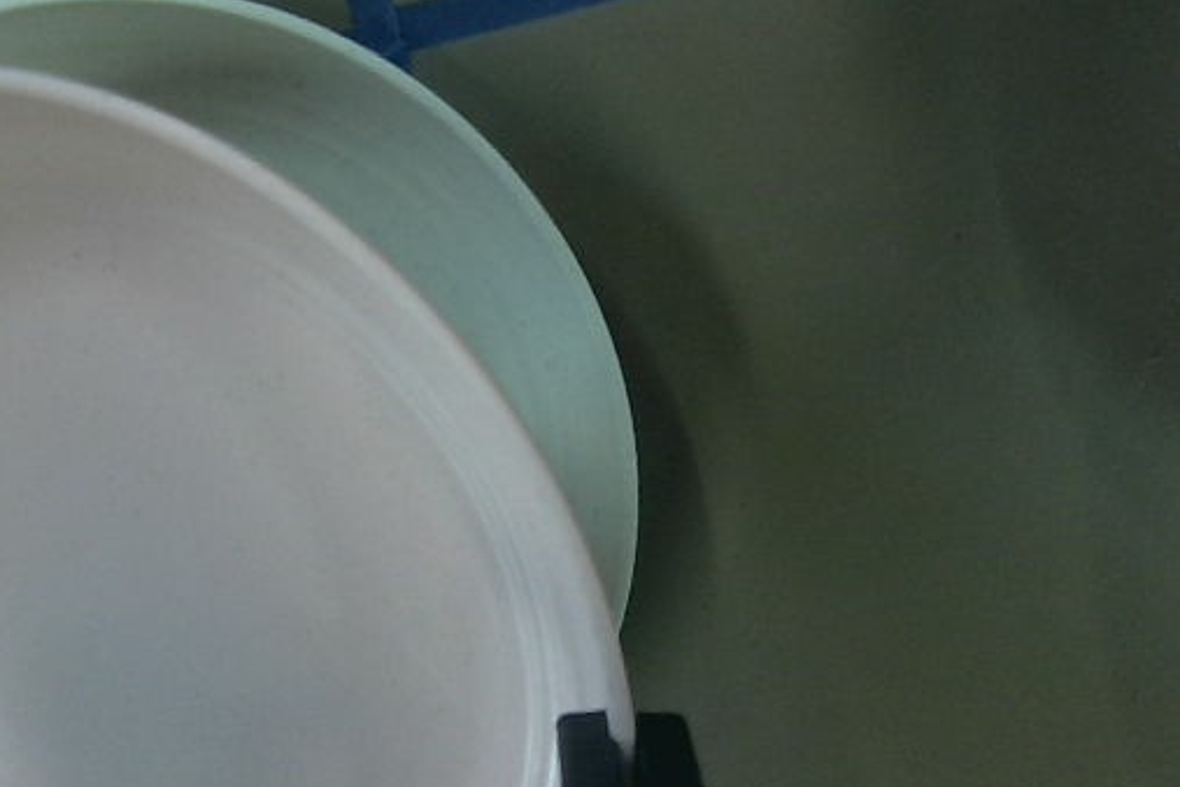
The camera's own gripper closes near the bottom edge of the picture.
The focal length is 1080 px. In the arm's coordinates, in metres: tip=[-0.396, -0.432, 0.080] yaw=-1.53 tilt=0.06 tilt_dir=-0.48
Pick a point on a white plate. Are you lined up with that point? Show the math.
White plate: pixel (196, 613)
Spot straight below the gripper: (583, 622)
Error right in the image ~ -0.069 m
Error up in the image ~ 0.021 m
Image right, in the arm's axes = (cos(yaw), sin(yaw)) = (cos(-1.53), sin(-1.53)) = (0.041, -0.999)
Image up, in the arm's axes = (-sin(yaw), cos(yaw)) = (0.999, 0.041)
Move = error right * image right + error up * image up = -0.069 * (0.041, -0.999) + 0.021 * (0.999, 0.041) = (0.018, 0.070) m
Goal = tip + move = (-0.396, -0.432) + (0.018, 0.070) = (-0.378, -0.362) m
Length of the move = sqrt(0.018**2 + 0.070**2) = 0.072 m
Lined up (within 0.02 m)? 0.072 >= 0.02, so no
